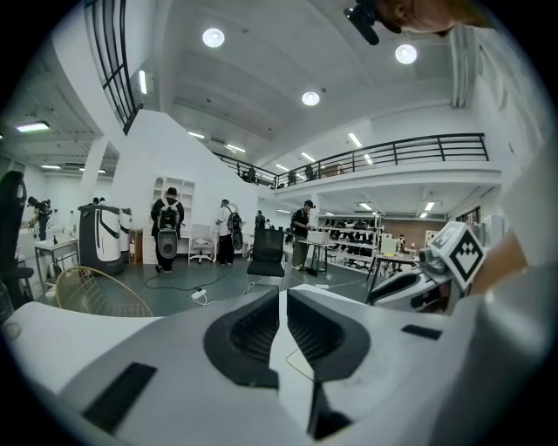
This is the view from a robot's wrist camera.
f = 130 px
In this picture, how far from the camera is the hall at pixel (166, 231)?
5.6ft.
how far pixel (209, 141) from the hall at pixel (166, 231)
22.1ft.
Pixel (382, 250) nearer to the lens than pixel (189, 129)?
Yes.
Distance of pixel (263, 131) from the lens?
18.9ft.
Find the depth of pixel (214, 278).
6.9ft.
